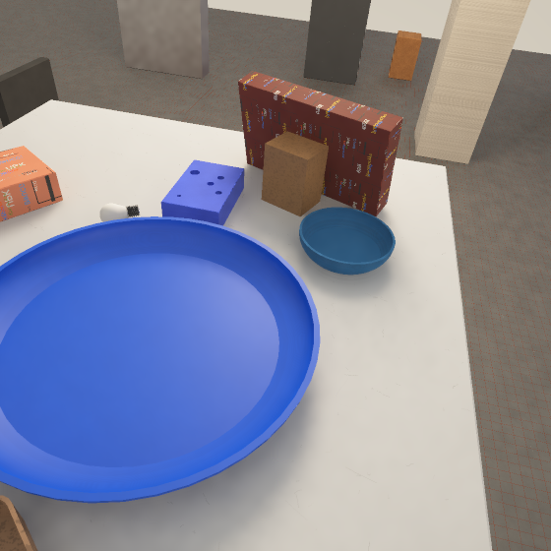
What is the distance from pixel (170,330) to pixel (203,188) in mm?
about 179 mm
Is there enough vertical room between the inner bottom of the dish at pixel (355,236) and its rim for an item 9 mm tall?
yes
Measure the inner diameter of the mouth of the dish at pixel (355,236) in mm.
about 87 mm
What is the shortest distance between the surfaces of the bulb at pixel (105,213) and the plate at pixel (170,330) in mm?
about 23 mm
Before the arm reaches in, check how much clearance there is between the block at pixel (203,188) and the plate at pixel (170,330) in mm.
about 19 mm
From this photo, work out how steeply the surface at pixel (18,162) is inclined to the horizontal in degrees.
about 0°
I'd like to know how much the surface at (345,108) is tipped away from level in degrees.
about 12°
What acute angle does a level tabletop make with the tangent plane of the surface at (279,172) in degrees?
about 90°
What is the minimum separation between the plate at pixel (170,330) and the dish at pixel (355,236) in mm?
about 34 mm
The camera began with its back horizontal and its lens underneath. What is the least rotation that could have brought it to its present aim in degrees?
about 49°
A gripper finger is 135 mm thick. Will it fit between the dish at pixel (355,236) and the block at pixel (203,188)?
no
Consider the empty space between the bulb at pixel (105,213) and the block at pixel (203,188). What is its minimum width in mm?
about 22 mm
